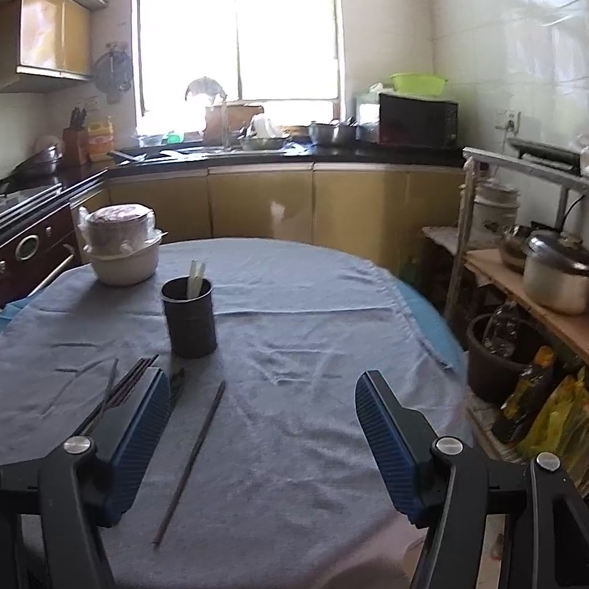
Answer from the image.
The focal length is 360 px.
Scanning the photo from its right edge to its left, does the centre come before or after the black cup?
before
If a hook dragged the black cup horizontally until it lined up with the picture's centre, would it move right or left?
right
